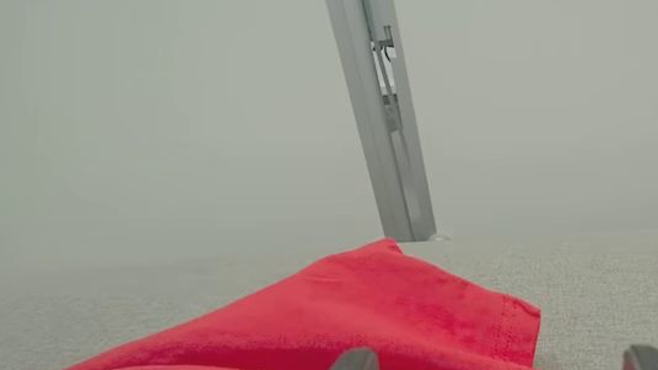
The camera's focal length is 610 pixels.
What distance is the spot at pixel <188, 32> from the camera at? Answer: approximately 32.9 inches
The spot at pixel <582, 259> and the spot at pixel <527, 221>: which is further from the camera? Answer: the spot at pixel <527, 221>
If you measured straight from the spot at pixel <586, 282> to the spot at pixel <416, 215> with a ruler, what would you get? Answer: approximately 18.7 inches
What's the 3D distance the spot at pixel <527, 221> to the spot at pixel <188, 32>? Answer: approximately 18.4 inches
